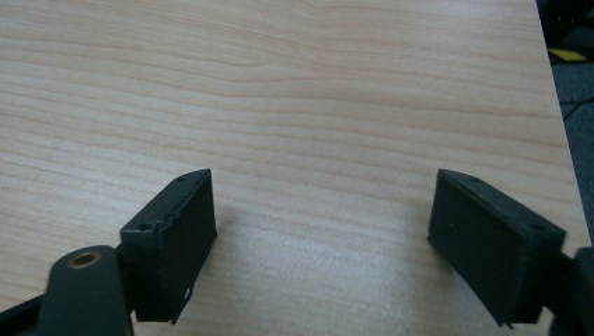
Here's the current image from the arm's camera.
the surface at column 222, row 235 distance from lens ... 0.105 metres
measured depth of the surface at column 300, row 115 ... 0.128 metres
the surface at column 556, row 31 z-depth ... 1.088 metres
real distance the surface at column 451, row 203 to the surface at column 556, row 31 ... 1.440 metres
